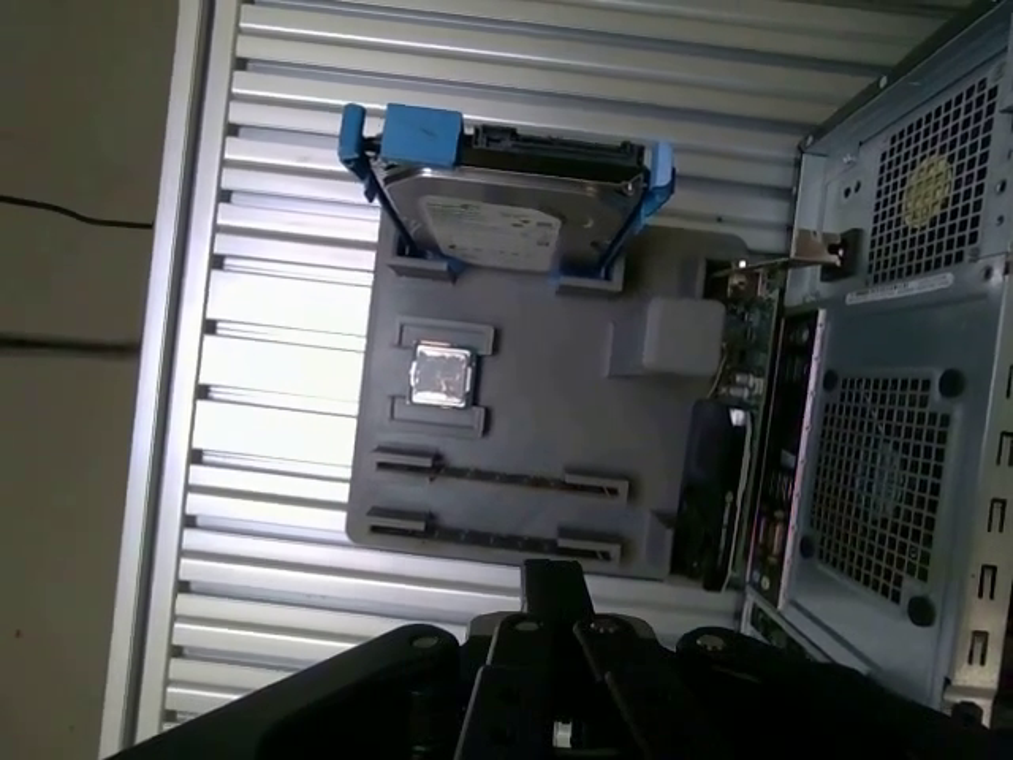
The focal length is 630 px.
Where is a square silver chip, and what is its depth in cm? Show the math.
Location: (440, 372)
Opposite edges: (410, 372), (471, 378)
Size in pixels = √((471 - 410)² + (378 - 372)²) = 61 px
Physical size ≈ 3.5 cm
Depth = focal length × physical size / size in pixels = 630 × 3.5 / 61 = 36.1 cm
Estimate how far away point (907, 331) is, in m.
0.249
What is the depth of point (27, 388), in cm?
116.7
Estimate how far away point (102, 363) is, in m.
1.162
